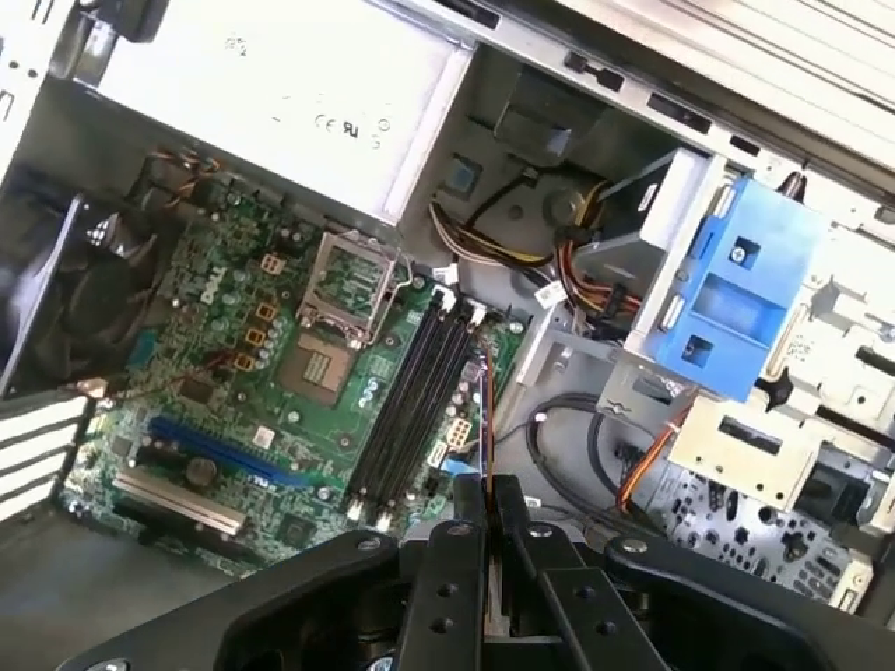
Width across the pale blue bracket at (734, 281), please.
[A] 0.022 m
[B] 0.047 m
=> [B] 0.047 m
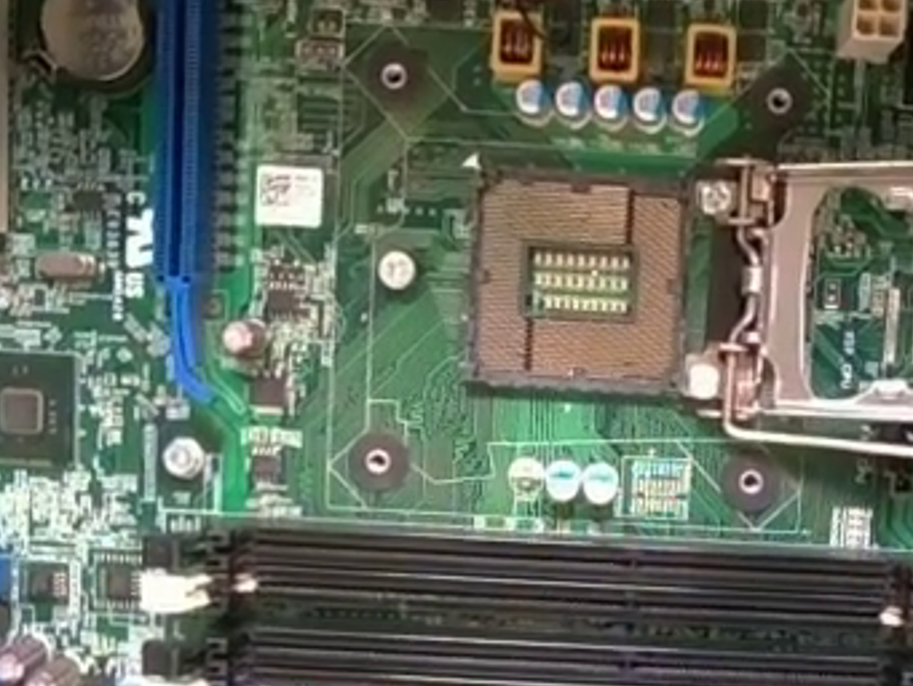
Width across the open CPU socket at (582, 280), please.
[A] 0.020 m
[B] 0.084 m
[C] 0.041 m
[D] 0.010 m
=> [C] 0.041 m
